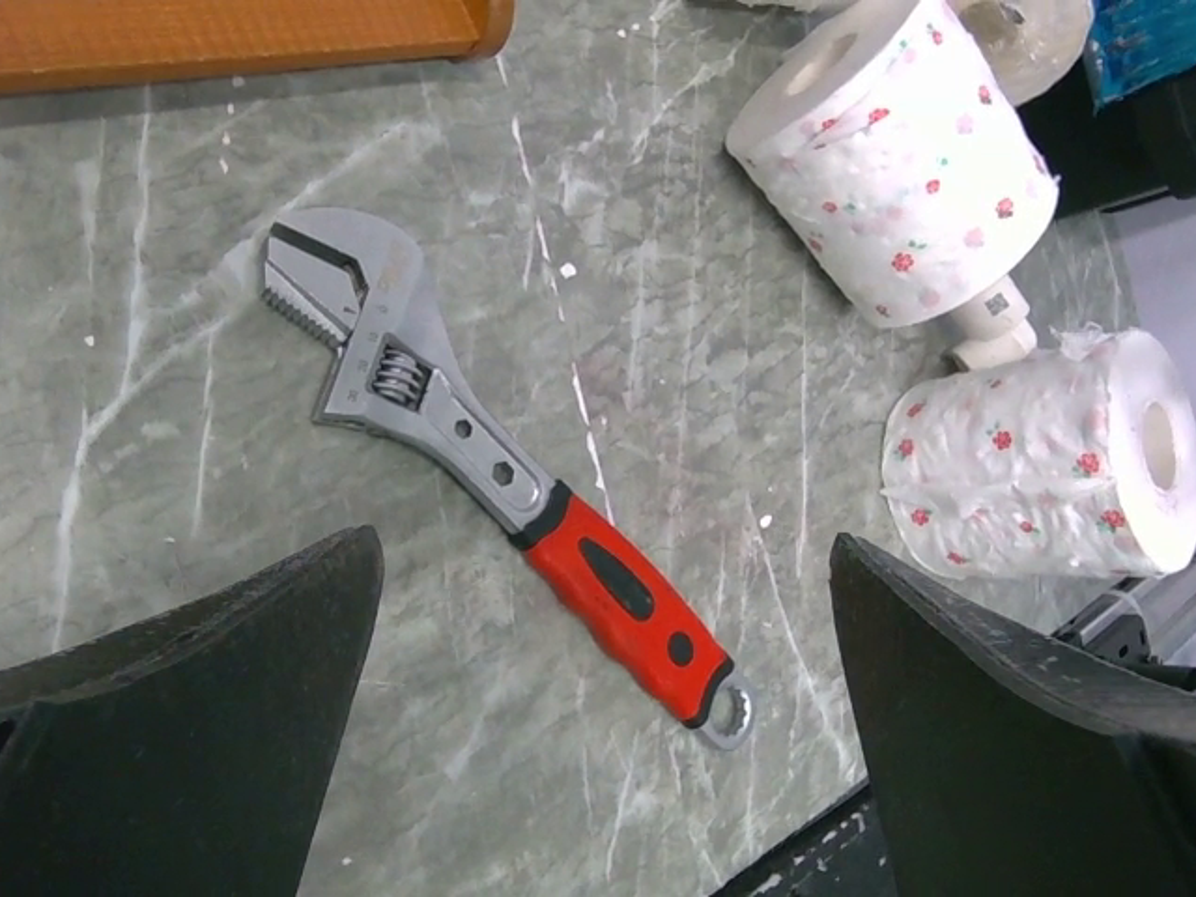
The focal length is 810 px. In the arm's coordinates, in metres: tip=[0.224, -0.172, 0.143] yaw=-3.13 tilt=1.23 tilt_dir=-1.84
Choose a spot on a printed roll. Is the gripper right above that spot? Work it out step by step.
Printed roll: at (1041, 468)
Going straight down, the gripper lands at: (347, 588)
Offset right in the image ≈ 0.275 m
Offset up in the image ≈ 0.065 m
Image right, in the arm's axes = (cos(yaw), sin(yaw)) = (cos(-3.13), sin(-3.13)) = (-1.000, -0.012)
Image up, in the arm's axes = (-sin(yaw), cos(yaw)) = (0.012, -1.000)
Move = offset right * image right + offset up * image up = 0.275 * (-1.000, -0.012) + 0.065 * (0.012, -1.000) = (-0.274, -0.068) m
Goal = tip + move = (0.224, -0.172) + (-0.274, -0.068) = (-0.050, -0.240) m
Distance to move = sqrt((-0.274)^2 + (-0.068)^2) = 0.282 m
Lined up (within 0.02 m)? 0.282 >= 0.02, so no
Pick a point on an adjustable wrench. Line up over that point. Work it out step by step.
Adjustable wrench: at (348, 281)
Going straight down, the gripper lands at: (347, 588)
Offset right in the image ≈ -0.016 m
Offset up in the image ≈ 0.092 m
Image right, in the arm's axes = (cos(yaw), sin(yaw)) = (cos(-3.13), sin(-3.13)) = (-1.000, -0.012)
Image up, in the arm's axes = (-sin(yaw), cos(yaw)) = (0.012, -1.000)
Move = offset right * image right + offset up * image up = -0.016 * (-1.000, -0.012) + 0.092 * (0.012, -1.000) = (0.017, -0.092) m
Goal = tip + move = (0.224, -0.172) + (0.017, -0.092) = (0.241, -0.264) m
Distance to move = sqrt(0.017^2 + (-0.092)^2) = 0.094 m
Lined up before moving (within 0.02 m)? 0.094 >= 0.02, so no
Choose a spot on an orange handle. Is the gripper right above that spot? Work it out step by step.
Orange handle: at (617, 593)
Going straight down, the gripper lands at: (347, 588)
Offset right in the image ≈ 0.092 m
Offset up in the image ≈ 0.003 m
Image right, in the arm's axes = (cos(yaw), sin(yaw)) = (cos(-3.13), sin(-3.13)) = (-1.000, -0.012)
Image up, in the arm's axes = (-sin(yaw), cos(yaw)) = (0.012, -1.000)
Move = offset right * image right + offset up * image up = 0.092 * (-1.000, -0.012) + 0.003 * (0.012, -1.000) = (-0.092, -0.004) m
Goal = tip + move = (0.224, -0.172) + (-0.092, -0.004) = (0.132, -0.176) m
Distance to move = sqrt((-0.092)^2 + (-0.004)^2) = 0.092 m
Lined up (within 0.02 m)? 0.092 >= 0.02, so no
